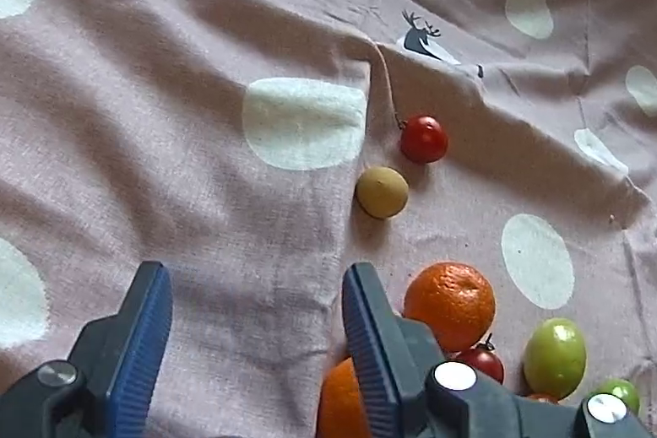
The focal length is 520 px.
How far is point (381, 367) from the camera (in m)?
0.086
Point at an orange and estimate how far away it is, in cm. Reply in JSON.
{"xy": [448, 297], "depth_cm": 20.9}
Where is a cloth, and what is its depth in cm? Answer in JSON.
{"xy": [181, 4], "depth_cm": 30.7}
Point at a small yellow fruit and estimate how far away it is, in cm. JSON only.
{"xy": [382, 191], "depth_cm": 25.6}
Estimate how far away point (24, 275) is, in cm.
17.9
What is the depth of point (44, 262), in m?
0.186
